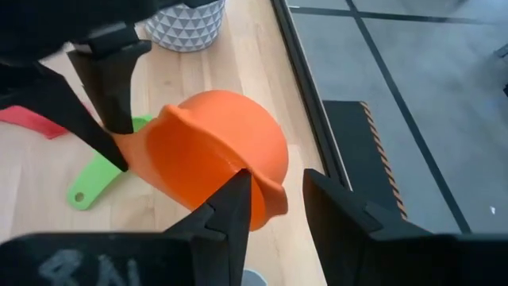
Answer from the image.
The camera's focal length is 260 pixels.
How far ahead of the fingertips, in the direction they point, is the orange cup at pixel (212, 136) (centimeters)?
approx. 0.9 cm

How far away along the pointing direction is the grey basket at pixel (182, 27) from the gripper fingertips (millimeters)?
approx. 303 mm

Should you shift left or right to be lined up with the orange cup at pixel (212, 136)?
left

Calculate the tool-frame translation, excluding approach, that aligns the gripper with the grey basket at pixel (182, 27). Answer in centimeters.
left by 11.4 cm; up by 8.1 cm

